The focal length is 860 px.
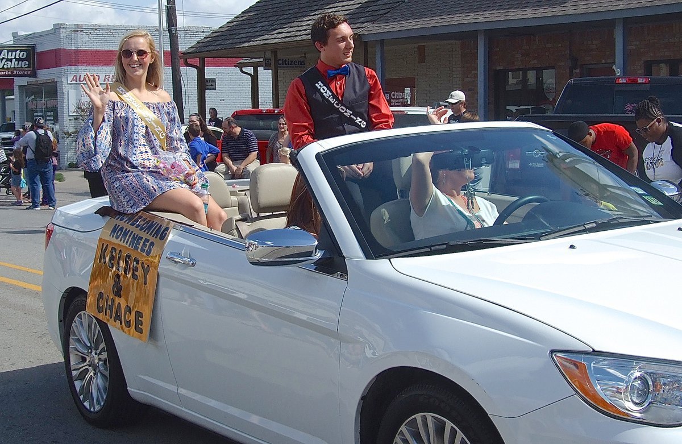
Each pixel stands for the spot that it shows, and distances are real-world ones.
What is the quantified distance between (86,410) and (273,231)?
2163 mm

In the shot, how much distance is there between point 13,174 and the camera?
65.1ft

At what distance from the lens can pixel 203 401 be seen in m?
3.93

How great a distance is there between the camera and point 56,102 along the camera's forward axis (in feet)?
130

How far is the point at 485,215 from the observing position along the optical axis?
12.2ft

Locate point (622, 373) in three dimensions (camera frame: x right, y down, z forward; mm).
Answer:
(809, 437, 2480)

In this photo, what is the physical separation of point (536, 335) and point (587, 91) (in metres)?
8.68

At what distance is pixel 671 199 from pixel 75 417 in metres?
3.53

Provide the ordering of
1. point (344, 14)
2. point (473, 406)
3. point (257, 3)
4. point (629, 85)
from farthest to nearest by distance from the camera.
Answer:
point (257, 3) → point (344, 14) → point (629, 85) → point (473, 406)

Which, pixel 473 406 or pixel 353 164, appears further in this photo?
pixel 353 164

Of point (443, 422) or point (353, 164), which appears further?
point (353, 164)

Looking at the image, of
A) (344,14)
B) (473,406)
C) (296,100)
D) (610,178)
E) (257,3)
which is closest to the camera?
(473,406)

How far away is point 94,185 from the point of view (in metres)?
9.38

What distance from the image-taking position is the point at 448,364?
2.75 m

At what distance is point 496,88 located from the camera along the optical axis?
21.2 m

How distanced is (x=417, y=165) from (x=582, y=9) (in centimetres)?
1255

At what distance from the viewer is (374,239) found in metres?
3.33

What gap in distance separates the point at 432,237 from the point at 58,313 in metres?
2.76

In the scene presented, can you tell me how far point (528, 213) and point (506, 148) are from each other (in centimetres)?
47

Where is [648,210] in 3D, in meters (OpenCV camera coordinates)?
(1.39, -0.05, 3.91)

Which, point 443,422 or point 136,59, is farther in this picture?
point 136,59

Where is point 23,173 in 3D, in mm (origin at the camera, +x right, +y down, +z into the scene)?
(-8525, -1313, 23156)

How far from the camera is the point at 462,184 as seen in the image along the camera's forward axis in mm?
3867
